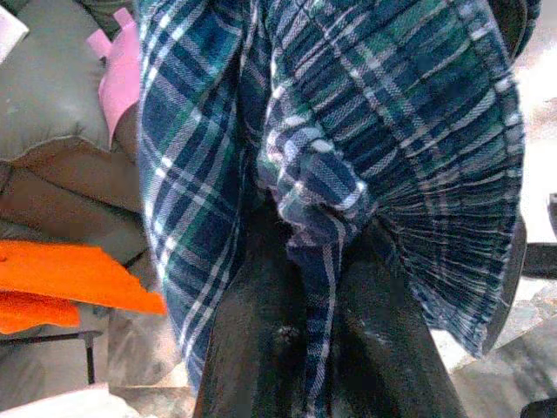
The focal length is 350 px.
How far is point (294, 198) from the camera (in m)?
0.06
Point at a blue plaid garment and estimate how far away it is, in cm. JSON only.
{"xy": [368, 112], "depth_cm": 6.7}
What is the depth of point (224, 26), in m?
0.07
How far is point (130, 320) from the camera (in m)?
1.04
